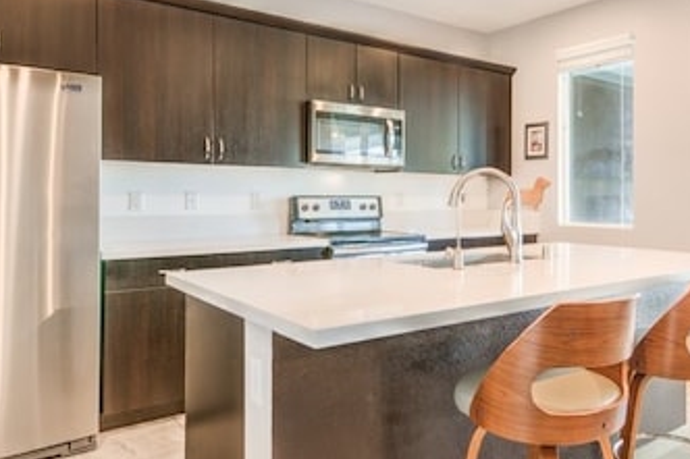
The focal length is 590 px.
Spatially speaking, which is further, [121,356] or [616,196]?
[616,196]

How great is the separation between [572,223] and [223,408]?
3.67 meters

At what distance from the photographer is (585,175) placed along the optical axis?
4571 millimetres

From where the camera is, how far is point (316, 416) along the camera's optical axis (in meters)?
1.56

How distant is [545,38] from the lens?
4.71m

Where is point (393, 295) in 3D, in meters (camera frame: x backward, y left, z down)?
(-1.53, -0.14, 0.17)

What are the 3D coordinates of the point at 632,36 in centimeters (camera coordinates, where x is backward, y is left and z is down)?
(-393, -210, -141)

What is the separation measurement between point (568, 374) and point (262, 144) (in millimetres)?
2651

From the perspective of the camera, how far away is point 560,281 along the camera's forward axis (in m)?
1.73

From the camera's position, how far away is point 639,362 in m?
1.89

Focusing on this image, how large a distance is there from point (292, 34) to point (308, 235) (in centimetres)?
137

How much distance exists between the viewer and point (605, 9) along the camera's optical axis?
13.6 ft

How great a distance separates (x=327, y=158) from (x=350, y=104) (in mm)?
437

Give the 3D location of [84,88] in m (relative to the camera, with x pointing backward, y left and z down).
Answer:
(-2.90, 1.17, -0.66)

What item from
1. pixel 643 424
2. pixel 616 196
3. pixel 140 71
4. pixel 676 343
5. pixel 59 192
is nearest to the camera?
pixel 676 343

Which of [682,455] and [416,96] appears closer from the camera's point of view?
[682,455]

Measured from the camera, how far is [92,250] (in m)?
2.95

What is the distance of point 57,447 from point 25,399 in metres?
0.28

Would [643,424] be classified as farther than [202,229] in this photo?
No

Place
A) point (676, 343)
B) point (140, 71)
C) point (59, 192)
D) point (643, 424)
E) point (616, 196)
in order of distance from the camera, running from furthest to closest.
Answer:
1. point (616, 196)
2. point (140, 71)
3. point (59, 192)
4. point (643, 424)
5. point (676, 343)

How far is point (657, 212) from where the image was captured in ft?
12.6

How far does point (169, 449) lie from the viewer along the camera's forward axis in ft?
9.66

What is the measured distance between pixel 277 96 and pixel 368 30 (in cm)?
125
